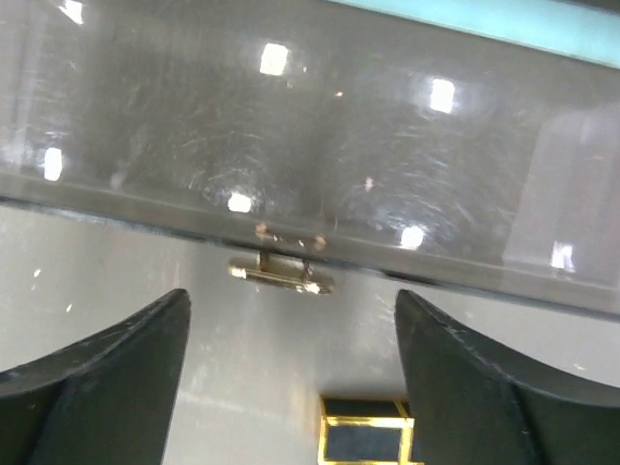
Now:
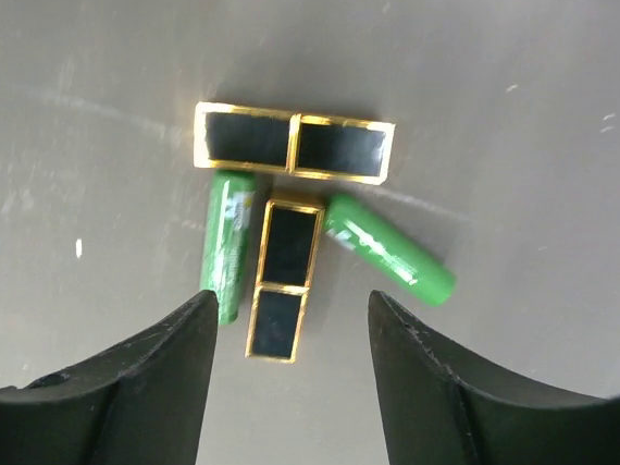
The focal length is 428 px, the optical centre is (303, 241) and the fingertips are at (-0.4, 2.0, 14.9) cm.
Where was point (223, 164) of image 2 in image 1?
[342, 464]
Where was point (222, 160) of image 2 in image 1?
[341, 461]
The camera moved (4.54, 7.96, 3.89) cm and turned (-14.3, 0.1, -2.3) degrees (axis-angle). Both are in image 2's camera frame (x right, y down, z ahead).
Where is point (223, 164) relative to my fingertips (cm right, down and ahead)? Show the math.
Match in image 1: (342, 464)
Lens distortion: small
Without the rotation = (342, 464) rotated by (14.3, -0.1, 2.3) degrees = (332, 343)
Shift in y = 343 - 164 = 179 px
Pixels from centre = 343 - 241 = 102 px
Depth = (focal length * move down - pixels from centre * move ahead) / shift = (428 * 7.96 - 102 * 3.89) / 179 = (3406.88 - 396.78) / 179 = 3010.1 / 179 = 16.8 cm
Right of the camera = (x - centre x) * depth / focal length = (223 - 303) * 16.8 / 428 = -3.1 cm
Down from the camera = (y - centre y) * depth / focal length = (164 - 241) * 16.8 / 428 = -3.0 cm
Offset = (right, down, depth) - fingertips = (-3.1, -3.0, 16.8) - (-0.4, 2.0, 14.9) = (-2.7, -5.0, 1.9) cm
Between the fingers? no
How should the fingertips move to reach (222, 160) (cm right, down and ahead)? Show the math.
Match in image 1: (341, 461)
Lens distortion: small
Without the rotation = (341, 461) rotated by (14.3, -0.1, 2.3) degrees = (331, 340)
Shift in y = 340 - 160 = 180 px
Pixels from centre = 340 - 241 = 99 px
Depth = (focal length * move down - pixels from centre * move ahead) / shift = (428 * 7.96 - 99 * 3.89) / 180 = (3406.88 - 385.11) / 180 = 3021.77 / 180 = 16.8 cm
Right of the camera = (x - centre x) * depth / focal length = (222 - 303) * 16.8 / 428 = -3.2 cm
Down from the camera = (y - centre y) * depth / focal length = (160 - 241) * 16.8 / 428 = -3.2 cm
Offset = (right, down, depth) - fingertips = (-3.2, -3.2, 16.8) - (-0.4, 2.0, 14.9) = (-2.8, -5.2, 1.9) cm
Between the fingers? no
